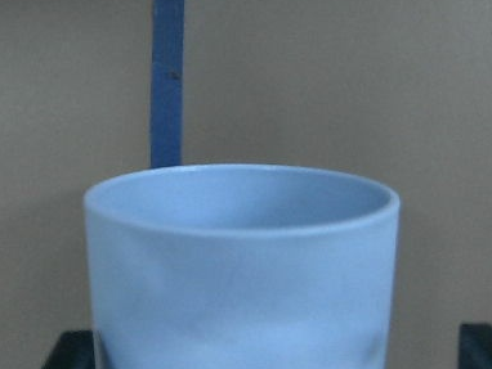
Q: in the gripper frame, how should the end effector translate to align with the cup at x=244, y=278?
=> 0.3 in left and 0.9 in up, roughly.
